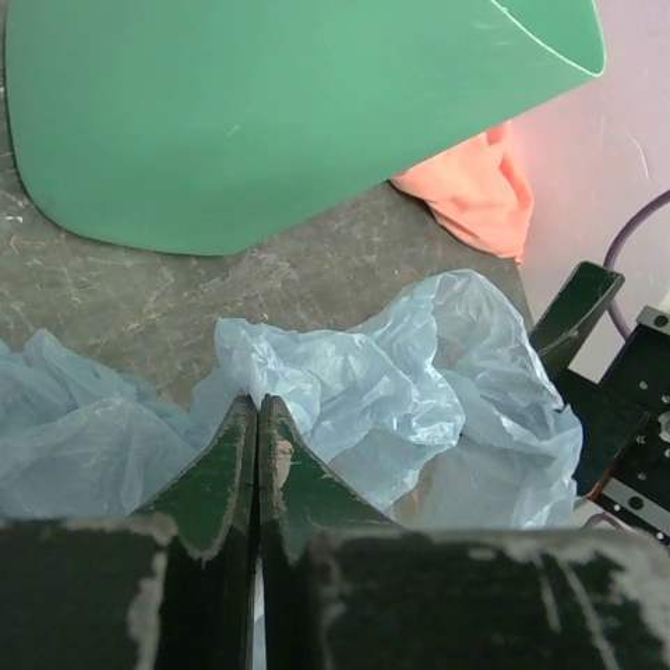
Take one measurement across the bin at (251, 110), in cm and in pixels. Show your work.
Real size ≈ 25.7 cm
Edges: (9, 127), (490, 127)
Apparent size = 490 - 9 = 481 px
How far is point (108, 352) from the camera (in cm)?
36.0
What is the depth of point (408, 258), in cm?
60.9
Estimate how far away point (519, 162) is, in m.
0.811
